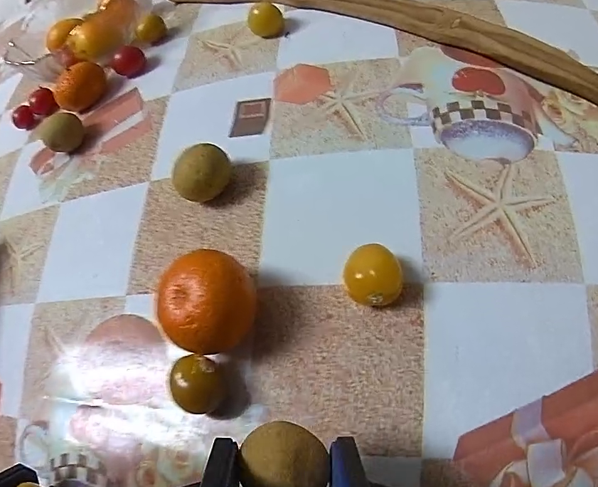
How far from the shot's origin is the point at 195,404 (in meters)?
0.15

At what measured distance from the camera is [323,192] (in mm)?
188

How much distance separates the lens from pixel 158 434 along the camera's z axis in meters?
0.16

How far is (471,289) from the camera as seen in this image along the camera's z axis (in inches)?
6.07

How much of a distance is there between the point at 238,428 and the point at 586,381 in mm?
133

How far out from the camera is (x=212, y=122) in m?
0.23

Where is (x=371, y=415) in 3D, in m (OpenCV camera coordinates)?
(0.026, 0.059, 0.143)

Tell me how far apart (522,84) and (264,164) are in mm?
135

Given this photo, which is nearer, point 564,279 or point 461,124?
point 564,279

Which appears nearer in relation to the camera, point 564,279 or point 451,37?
point 564,279

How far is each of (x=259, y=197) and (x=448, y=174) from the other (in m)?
0.08

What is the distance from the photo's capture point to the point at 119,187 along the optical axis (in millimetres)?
226

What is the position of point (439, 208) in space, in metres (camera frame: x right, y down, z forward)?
(0.056, -0.016, 0.171)

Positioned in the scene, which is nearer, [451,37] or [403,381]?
[403,381]

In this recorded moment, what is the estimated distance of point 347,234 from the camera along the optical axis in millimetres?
176

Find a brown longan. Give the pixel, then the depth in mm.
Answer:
[284,463], 101 mm

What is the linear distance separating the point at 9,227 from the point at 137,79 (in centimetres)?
12.9

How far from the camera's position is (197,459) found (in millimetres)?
151
